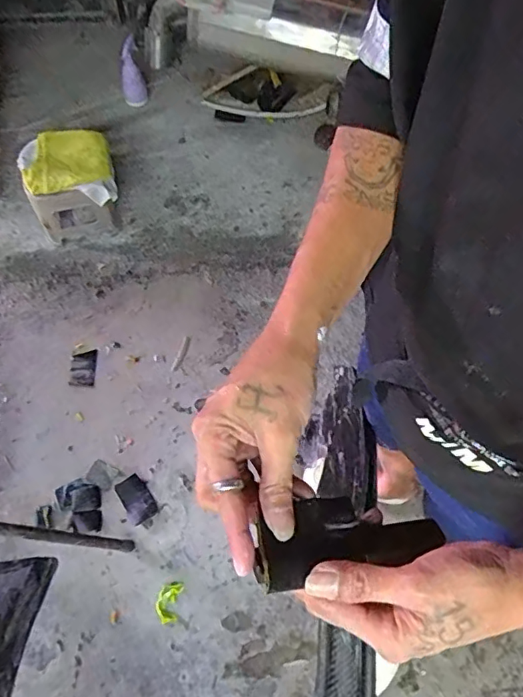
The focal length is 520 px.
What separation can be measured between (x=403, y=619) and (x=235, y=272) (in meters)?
1.364

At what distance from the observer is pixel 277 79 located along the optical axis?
1.747 metres

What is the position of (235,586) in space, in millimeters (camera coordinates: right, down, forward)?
(-61, 572, 1242)

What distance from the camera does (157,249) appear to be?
64.50 inches

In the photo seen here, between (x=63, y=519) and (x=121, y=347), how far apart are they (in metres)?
0.488

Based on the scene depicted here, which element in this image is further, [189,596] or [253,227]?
[253,227]

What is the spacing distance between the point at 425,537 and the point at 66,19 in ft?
6.831

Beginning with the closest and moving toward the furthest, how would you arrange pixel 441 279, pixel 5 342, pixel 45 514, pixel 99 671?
pixel 441 279 → pixel 99 671 → pixel 45 514 → pixel 5 342

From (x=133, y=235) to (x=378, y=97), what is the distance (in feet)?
4.544

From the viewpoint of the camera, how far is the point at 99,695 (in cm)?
116.5

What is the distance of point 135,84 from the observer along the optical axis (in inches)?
69.66

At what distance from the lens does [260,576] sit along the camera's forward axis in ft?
1.034

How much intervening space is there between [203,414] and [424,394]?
24.6 centimetres

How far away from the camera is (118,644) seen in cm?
120.6

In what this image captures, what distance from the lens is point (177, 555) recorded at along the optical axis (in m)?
1.278

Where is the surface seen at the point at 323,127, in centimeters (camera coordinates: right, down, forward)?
(21.2, -74.4, 177.5)

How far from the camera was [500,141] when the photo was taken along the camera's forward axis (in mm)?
268

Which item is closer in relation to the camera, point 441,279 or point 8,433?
point 441,279

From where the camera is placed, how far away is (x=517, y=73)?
24.4 cm

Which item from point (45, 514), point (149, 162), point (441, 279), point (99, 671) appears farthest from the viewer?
point (149, 162)

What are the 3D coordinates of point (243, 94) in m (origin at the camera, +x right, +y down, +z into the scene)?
(-0.057, -0.838, 1.748)

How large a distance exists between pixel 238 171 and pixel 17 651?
151.5cm

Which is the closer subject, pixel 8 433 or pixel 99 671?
pixel 99 671
